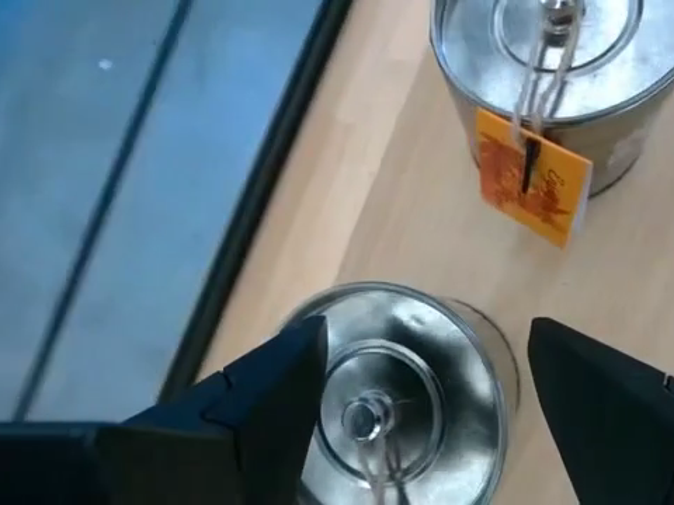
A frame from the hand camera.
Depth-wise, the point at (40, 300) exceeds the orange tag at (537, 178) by 148.8 cm.
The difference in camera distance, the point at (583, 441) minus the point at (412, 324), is -4.2 cm.
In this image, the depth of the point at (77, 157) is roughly 163.7 cm.
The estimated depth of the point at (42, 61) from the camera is 178.6 cm.
